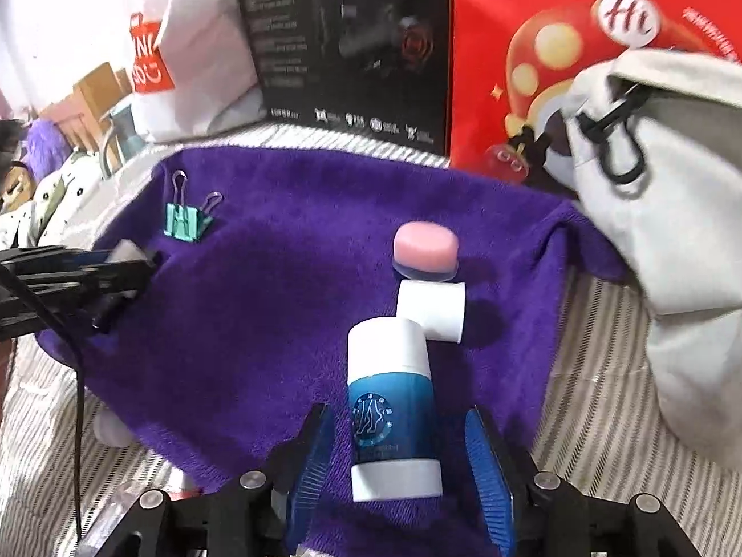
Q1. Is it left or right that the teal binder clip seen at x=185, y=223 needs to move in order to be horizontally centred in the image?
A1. Right

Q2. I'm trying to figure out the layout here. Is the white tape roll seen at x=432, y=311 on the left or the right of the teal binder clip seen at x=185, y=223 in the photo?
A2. Right

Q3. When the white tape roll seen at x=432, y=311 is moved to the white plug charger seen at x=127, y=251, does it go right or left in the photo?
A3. Left

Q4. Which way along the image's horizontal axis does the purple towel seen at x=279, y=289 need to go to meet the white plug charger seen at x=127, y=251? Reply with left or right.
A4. Left

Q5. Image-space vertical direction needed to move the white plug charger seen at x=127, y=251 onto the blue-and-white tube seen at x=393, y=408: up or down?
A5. Down

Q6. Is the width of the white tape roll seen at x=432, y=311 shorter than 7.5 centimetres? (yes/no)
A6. Yes

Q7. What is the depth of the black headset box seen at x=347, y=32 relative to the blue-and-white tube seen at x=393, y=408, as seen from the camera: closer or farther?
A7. Farther

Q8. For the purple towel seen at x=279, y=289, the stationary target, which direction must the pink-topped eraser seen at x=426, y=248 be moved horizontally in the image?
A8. Left

